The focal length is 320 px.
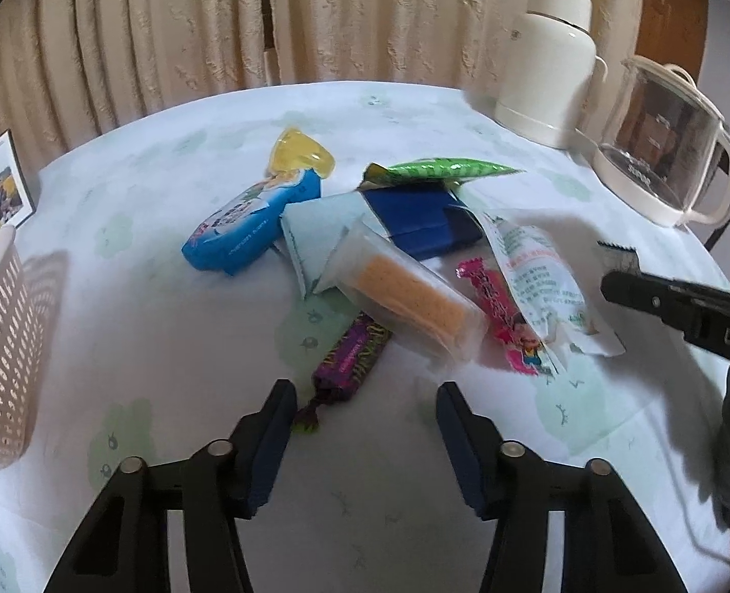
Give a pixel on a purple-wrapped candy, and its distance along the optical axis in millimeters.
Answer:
[349,355], 126 millimeters

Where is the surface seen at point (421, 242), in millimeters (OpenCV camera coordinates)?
(30, -28, 162)

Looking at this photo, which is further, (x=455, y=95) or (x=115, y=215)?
(x=455, y=95)

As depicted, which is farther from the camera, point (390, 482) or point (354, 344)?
point (354, 344)

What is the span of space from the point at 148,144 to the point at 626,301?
50.3 centimetres

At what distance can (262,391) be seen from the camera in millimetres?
124

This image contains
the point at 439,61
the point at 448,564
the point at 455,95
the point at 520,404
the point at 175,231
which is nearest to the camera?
the point at 448,564

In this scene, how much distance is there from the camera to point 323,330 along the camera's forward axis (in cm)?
14.6

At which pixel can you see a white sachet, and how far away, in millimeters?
(538, 276), 140 millimeters

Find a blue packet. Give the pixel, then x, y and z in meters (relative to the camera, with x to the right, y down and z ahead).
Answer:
(246,224), at (-0.061, -0.037, 0.153)

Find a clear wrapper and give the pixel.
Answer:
[410,296]

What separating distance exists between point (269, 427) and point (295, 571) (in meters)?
0.060

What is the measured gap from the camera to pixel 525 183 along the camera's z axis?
252 mm

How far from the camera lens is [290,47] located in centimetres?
61.8

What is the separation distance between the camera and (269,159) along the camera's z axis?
25.7 centimetres

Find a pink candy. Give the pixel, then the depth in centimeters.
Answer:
[502,317], 13.7 centimeters

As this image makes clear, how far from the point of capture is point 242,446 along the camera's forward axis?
0.073 meters

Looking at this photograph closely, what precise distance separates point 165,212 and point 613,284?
0.311 metres

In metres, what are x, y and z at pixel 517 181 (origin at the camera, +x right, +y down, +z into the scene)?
(0.140, -0.106, 0.252)

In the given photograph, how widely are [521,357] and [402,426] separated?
6.1 centimetres

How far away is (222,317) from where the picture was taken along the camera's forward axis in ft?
0.485

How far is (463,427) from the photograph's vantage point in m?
0.085
